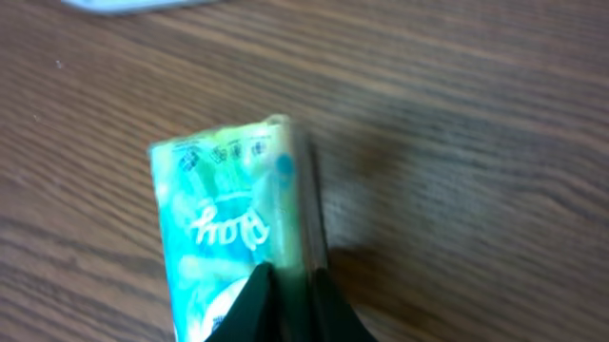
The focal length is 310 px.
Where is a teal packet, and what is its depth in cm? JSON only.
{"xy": [235, 193], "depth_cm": 9.3}
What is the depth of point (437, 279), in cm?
10.2
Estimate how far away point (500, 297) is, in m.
0.098
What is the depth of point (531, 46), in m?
0.101
